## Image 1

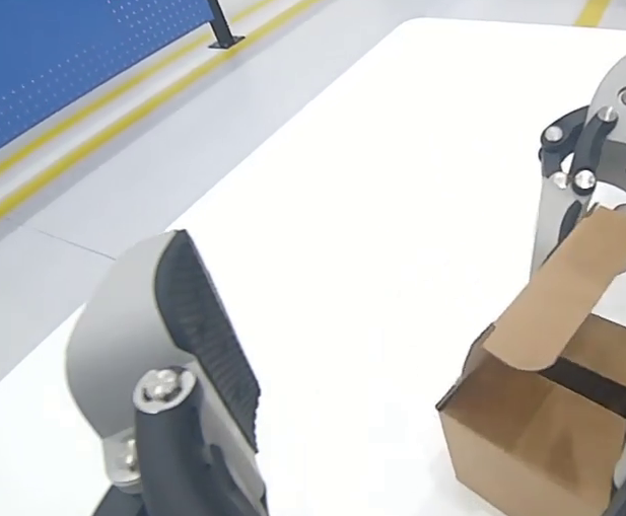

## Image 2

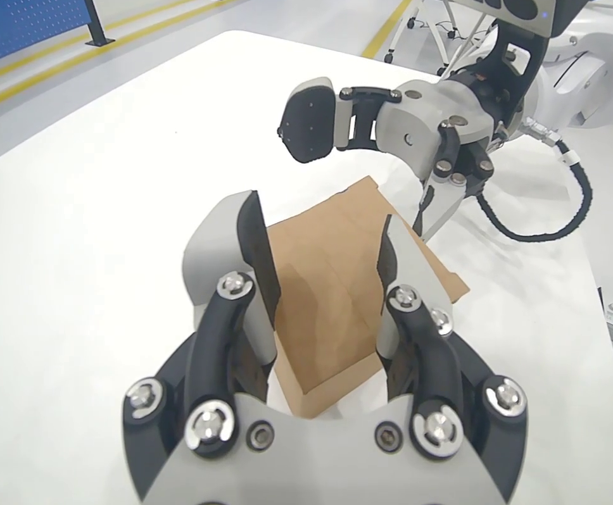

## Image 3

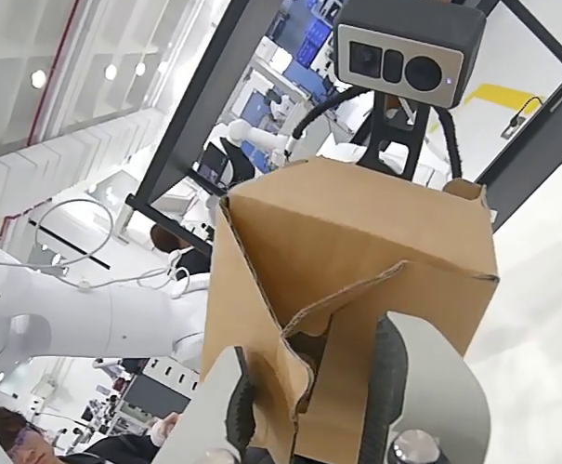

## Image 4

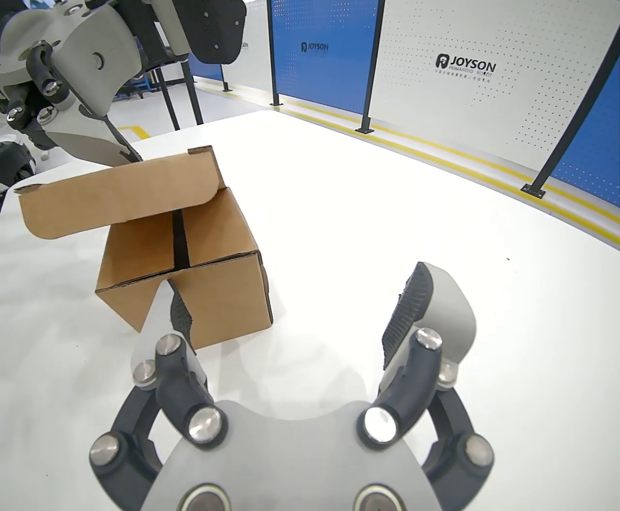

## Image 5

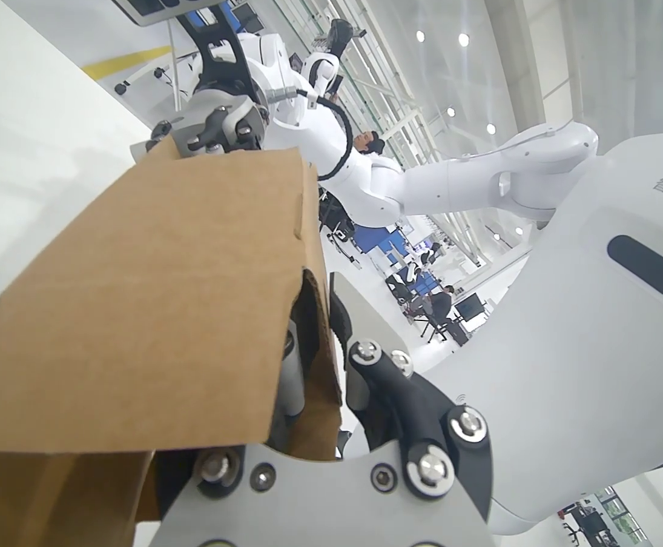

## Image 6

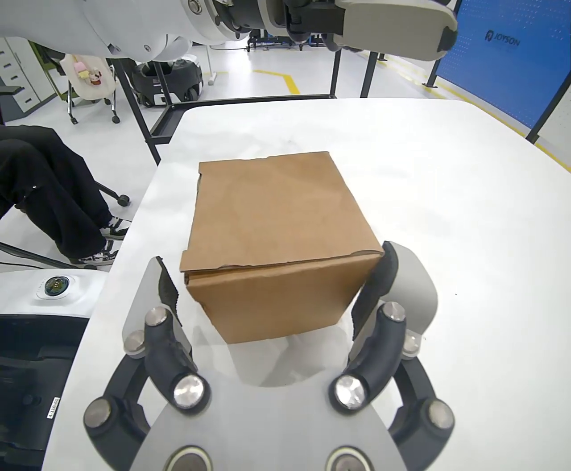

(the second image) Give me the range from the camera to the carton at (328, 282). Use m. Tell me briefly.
Roughly 0.15 meters.
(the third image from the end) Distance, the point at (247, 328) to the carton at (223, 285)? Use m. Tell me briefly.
That's roughly 0.06 meters.
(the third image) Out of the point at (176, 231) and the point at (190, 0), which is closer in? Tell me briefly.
The point at (176, 231) is in front.
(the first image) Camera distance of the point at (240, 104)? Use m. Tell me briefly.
Its depth is about 2.05 meters.
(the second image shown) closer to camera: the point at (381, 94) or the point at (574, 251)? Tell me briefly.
The closer one is the point at (381, 94).
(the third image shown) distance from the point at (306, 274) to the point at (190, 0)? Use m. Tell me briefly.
About 5.92 meters apart.
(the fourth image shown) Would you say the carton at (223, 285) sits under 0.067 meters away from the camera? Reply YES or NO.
NO
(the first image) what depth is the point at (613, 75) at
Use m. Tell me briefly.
It's 0.19 meters away.
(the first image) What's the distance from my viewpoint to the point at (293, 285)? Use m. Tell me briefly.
The point at (293, 285) sits about 0.40 meters away.
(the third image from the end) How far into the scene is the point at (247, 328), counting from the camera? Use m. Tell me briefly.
It's 0.17 meters away.
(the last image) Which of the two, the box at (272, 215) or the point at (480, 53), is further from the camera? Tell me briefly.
That's the point at (480, 53).
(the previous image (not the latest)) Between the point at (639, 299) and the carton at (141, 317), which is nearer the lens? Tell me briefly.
Pretty sure it's the carton at (141, 317).
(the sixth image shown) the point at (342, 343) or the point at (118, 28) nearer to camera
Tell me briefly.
It looks like the point at (342, 343) is nearer.
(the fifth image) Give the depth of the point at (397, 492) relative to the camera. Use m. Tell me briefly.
I'd estimate 0.05 meters.
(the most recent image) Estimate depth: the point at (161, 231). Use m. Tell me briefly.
I'd estimate 0.21 meters.
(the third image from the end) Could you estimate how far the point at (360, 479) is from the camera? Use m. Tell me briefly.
The point at (360, 479) sits about 0.05 meters away.
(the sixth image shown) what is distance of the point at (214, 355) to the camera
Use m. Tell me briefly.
That's 0.14 meters.
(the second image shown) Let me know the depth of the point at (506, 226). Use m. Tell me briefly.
0.29 meters from the camera.
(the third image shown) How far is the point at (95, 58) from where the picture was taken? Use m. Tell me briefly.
That's 5.32 meters.
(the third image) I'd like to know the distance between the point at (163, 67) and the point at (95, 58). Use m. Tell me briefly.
Straight line: 0.71 meters.
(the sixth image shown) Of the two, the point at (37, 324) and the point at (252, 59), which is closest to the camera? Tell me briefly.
It's the point at (37, 324).
